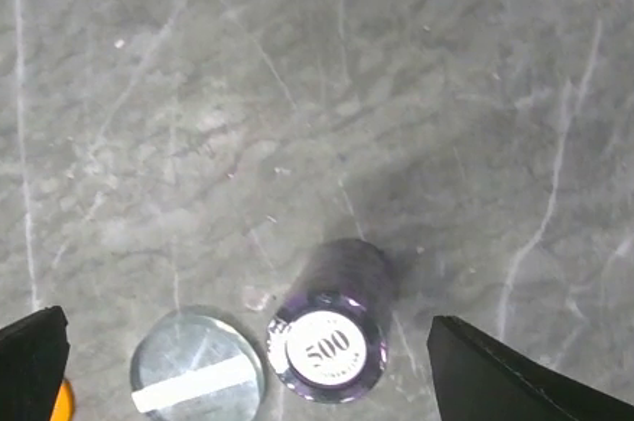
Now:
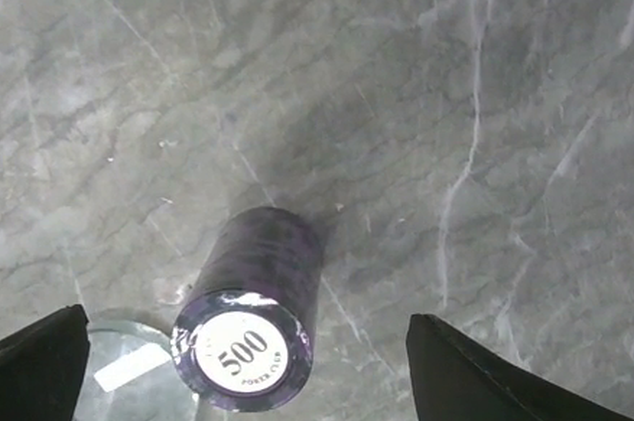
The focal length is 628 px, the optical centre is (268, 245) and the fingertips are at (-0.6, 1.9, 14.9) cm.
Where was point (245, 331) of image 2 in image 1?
[333, 329]
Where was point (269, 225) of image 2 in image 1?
[358, 252]
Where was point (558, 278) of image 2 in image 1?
[605, 348]
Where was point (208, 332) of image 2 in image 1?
[301, 325]
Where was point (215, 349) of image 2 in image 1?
[305, 342]
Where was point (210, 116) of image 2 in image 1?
[323, 153]
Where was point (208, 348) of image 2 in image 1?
[299, 339]
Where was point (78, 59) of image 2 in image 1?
[222, 88]
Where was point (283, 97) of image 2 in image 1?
[389, 148]
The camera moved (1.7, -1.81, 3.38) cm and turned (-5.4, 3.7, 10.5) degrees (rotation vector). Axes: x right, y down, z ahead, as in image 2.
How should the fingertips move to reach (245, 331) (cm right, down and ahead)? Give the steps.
Same point in image 1: (333, 329)
Lens distortion: small
With the camera's turn undone = (333, 329) rotated by (5.4, -3.7, -10.5) degrees = (301, 260)
Parallax in y = 260 - 331 = -71 px
Pixels from centre = 260 - 245 = 15 px
Depth = (focal length * move down - pixels from centre * move ahead) / parallax = (628 * (-1.81) - 15 * 3.38) / (-71) = (-1136.68 - 50.7) / (-71) = -1187.38 / (-71) = 16.7 cm
Right of the camera = (x - centre x) * depth / focal length = (245 - 268) * 16.7 / 628 = -0.6 cm
Down from the camera = (y - centre y) * depth / focal length = (331 - 245) * 16.7 / 628 = 2.3 cm
Offset = (right, down, depth) - fingertips = (-0.6, 2.3, 16.7) - (-0.6, 1.9, 14.9) = (0.0, 0.4, 1.8) cm
Between the fingers? maybe
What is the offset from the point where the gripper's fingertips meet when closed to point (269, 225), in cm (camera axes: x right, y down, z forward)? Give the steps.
Same point in image 1: (358, 252)
Lens distortion: small
With the camera's turn undone = (358, 252) rotated by (5.4, -3.7, -10.5) degrees = (312, 180)
Parallax in y = 180 - 225 = -45 px
Pixels from centre = 180 - 245 = -65 px
Depth = (focal length * move down - pixels from centre * move ahead) / parallax = (628 * (-1.81) - (-65) * 3.38) / (-45) = (-1136.68 - (-219.7)) / (-45) = -916.98 / (-45) = 20.4 cm
Right of the camera = (x - centre x) * depth / focal length = (269 - 268) * 20.4 / 628 = 0.0 cm
Down from the camera = (y - centre y) * depth / focal length = (225 - 245) * 20.4 / 628 = -0.6 cm
Offset = (right, down, depth) - fingertips = (0.0, -0.6, 20.4) - (-0.6, 1.9, 14.9) = (0.6, -2.5, 5.5) cm
Between the fingers? no
